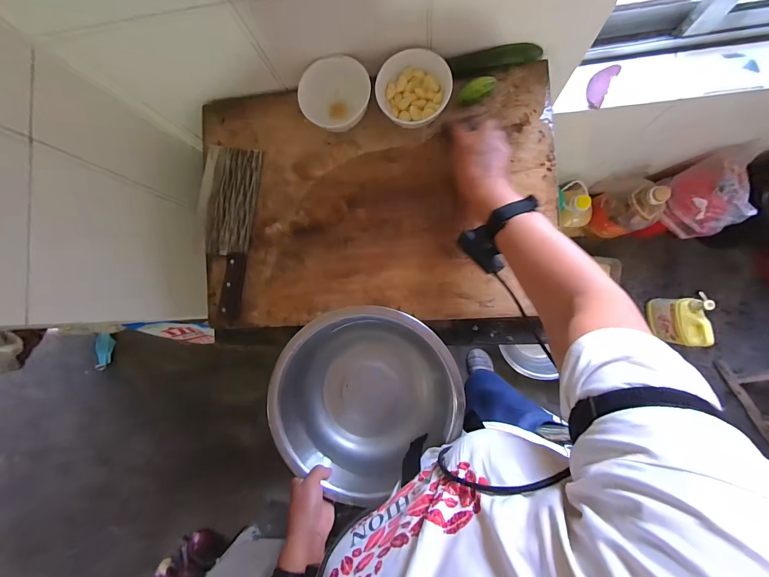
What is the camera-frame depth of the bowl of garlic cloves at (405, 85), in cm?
50.3
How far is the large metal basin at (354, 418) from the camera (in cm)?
51.5
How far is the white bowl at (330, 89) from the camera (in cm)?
52.2
